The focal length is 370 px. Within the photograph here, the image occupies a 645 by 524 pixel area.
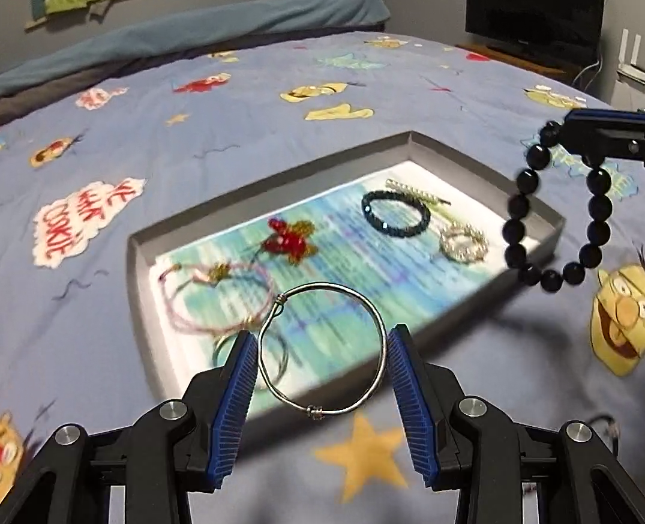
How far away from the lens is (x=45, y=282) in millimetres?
270

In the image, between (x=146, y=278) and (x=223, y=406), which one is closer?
(x=223, y=406)

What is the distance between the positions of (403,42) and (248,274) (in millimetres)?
1002

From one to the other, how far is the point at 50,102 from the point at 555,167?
117.7 centimetres

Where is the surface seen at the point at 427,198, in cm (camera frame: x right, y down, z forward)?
(9.5, -5.7, 32.2)

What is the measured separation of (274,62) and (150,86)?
1.011 ft

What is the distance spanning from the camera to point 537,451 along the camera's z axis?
6.3 cm

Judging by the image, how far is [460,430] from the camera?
71 mm

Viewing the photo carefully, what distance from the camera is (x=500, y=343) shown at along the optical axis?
8.23 inches

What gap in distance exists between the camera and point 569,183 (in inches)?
13.47

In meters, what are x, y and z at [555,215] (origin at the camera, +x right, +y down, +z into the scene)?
(0.180, -0.034, 0.242)

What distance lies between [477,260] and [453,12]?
6.457 ft

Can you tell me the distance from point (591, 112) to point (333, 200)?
0.764 ft

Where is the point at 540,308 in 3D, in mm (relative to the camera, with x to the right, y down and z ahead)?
(150, 34, 222)

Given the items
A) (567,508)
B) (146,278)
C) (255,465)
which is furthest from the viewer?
(146,278)

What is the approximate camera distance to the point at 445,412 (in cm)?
7.6

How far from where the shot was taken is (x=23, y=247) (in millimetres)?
308

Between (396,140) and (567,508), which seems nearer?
(567,508)

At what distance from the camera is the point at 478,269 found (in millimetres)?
256

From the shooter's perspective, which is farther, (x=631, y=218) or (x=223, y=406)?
(x=631, y=218)

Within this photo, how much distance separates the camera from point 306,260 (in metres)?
0.28

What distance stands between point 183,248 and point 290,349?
0.14 meters

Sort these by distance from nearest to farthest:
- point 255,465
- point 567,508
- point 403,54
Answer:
point 567,508, point 255,465, point 403,54
